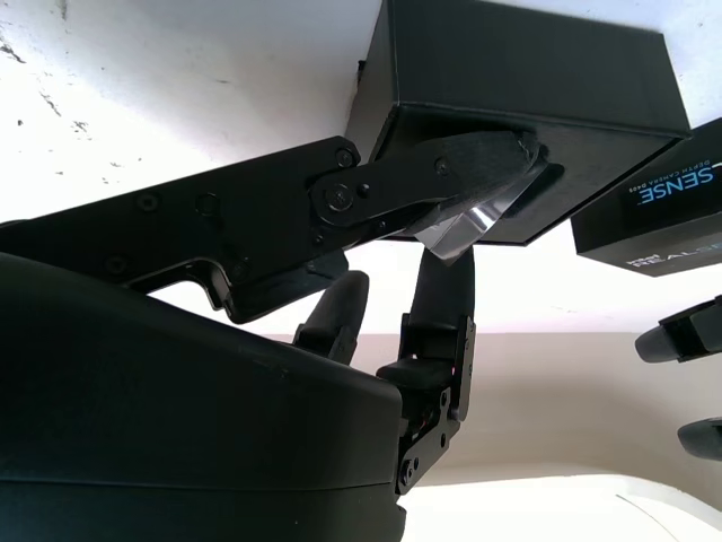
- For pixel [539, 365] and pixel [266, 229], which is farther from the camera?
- That's pixel [539, 365].
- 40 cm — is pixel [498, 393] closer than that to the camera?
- No.
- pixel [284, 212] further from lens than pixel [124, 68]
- No.
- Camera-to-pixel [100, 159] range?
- Approximately 18.9 cm.
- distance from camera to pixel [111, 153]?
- Maybe 18.5 cm.
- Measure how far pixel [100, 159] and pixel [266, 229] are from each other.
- roughly 15.0 cm
